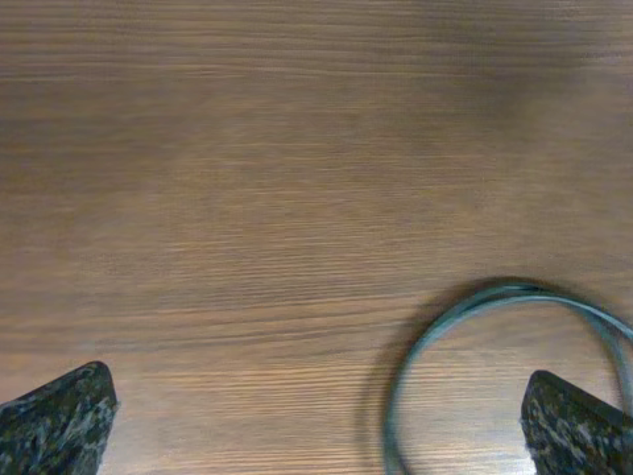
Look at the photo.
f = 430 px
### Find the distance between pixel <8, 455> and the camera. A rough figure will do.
~63 mm

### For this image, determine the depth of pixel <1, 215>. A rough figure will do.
~251 mm

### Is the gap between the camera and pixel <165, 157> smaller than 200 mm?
No

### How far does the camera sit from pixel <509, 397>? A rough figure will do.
~243 mm

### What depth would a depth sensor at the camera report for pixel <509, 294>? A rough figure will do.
~250 mm

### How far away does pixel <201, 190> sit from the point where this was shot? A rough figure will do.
~256 mm

